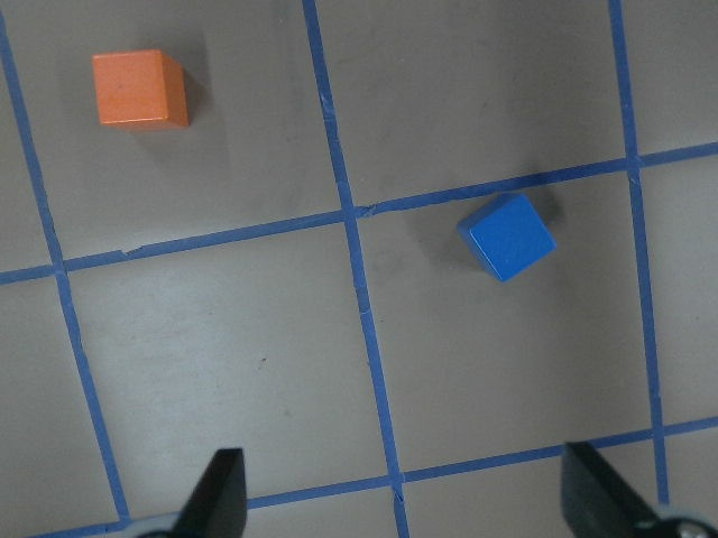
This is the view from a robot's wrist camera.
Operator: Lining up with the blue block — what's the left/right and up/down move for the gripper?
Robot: 9.3 cm to the right / 5.8 cm up
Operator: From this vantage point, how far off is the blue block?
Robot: 38.4 cm
